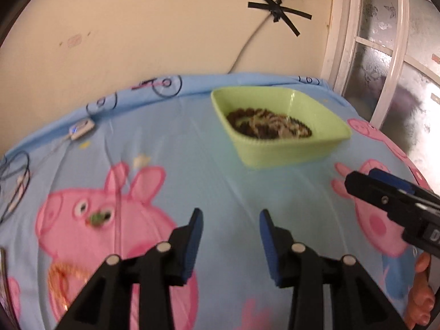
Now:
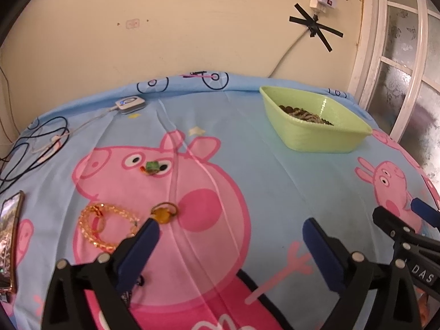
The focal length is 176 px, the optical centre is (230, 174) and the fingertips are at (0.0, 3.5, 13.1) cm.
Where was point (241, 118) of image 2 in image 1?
[192, 133]
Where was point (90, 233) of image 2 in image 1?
[59, 294]
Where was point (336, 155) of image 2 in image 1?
[308, 166]
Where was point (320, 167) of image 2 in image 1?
[285, 190]
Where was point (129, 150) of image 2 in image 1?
[78, 195]
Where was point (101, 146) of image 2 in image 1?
[54, 191]
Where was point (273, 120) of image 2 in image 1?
[227, 133]
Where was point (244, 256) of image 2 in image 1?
[194, 318]
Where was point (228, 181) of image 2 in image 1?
[171, 228]
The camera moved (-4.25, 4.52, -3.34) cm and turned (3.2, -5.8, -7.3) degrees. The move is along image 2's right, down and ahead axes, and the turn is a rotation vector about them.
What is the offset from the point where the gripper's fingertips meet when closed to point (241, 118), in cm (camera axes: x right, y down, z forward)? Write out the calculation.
In image 1: (192, 133)
Lens distortion: small
Corrected for the turn = (192, 133) rotated by (-3.2, 5.8, 7.3) degrees = (215, 141)
Disparity in x = 215 - 241 = -26 px
Pixels from centre = 215 - 230 = -15 px
Depth = (focal length * move right - pixels from centre * move ahead) / disparity = (176 * (-4.25) - (-15) * (-3.34)) / (-26) = (-748 - 50.1) / (-26) = -798.1 / (-26) = 30.7 cm
Right of the camera ~ 2.1 cm
Down from the camera ~ -10.2 cm
From the fingertips = (right, down, depth) - fingertips = (2.1, -10.2, 30.7) - (0.0, 3.5, 13.1) = (2.1, -13.7, 17.6) cm
Between the fingers? no
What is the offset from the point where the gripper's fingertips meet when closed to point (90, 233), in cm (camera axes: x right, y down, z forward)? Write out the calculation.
In image 1: (59, 294)
Lens distortion: too large to triangulate
Estimated depth ~ 12.0 cm
Right of the camera ~ -13.2 cm
Down from the camera ~ 5.6 cm
From the fingertips = (right, down, depth) - fingertips = (-13.2, 5.6, 12.0) - (0.0, 3.5, 13.1) = (-13.2, 2.1, -1.1) cm
Between the fingers? no
